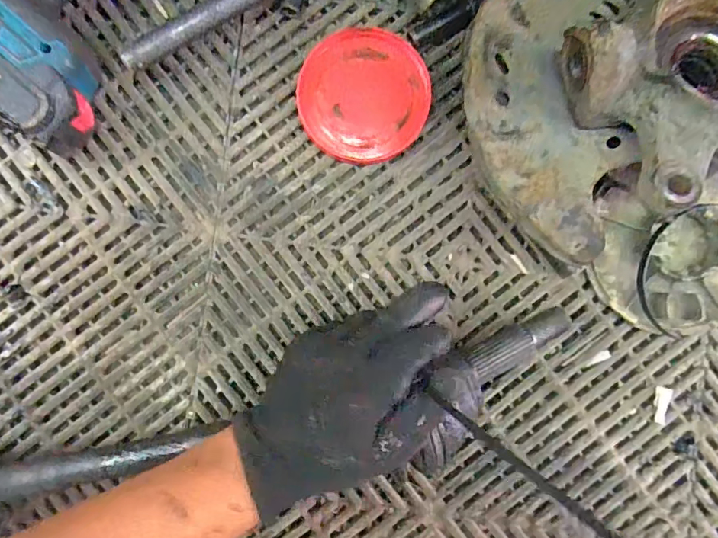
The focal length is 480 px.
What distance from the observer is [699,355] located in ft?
1.340

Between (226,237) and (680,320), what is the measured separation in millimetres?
362

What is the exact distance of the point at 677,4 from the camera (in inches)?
11.92

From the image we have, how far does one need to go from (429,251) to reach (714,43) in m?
0.216

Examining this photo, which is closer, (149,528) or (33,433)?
(149,528)

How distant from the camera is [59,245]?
0.366 metres

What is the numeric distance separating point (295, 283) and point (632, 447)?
0.302 m

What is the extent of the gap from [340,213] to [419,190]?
6.6cm

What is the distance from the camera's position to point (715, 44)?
30.4cm

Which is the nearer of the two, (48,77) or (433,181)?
(48,77)

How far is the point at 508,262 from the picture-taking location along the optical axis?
1.311ft

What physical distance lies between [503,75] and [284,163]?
171 millimetres

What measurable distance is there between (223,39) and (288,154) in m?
0.104

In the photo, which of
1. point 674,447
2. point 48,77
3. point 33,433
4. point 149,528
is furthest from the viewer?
point 674,447

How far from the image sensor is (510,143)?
30.6cm

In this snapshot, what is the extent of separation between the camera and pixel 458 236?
39.7 cm

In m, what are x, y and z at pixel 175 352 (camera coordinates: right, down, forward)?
(-0.146, 0.067, 0.377)

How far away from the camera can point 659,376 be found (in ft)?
1.330

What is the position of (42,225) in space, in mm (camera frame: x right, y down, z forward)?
(-249, -34, 363)

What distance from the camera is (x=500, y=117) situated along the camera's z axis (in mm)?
312

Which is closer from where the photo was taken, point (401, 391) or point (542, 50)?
point (401, 391)

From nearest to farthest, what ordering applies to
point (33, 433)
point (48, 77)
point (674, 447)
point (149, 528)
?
1. point (149, 528)
2. point (48, 77)
3. point (33, 433)
4. point (674, 447)

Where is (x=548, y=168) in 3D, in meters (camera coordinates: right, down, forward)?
(0.116, -0.062, 0.307)
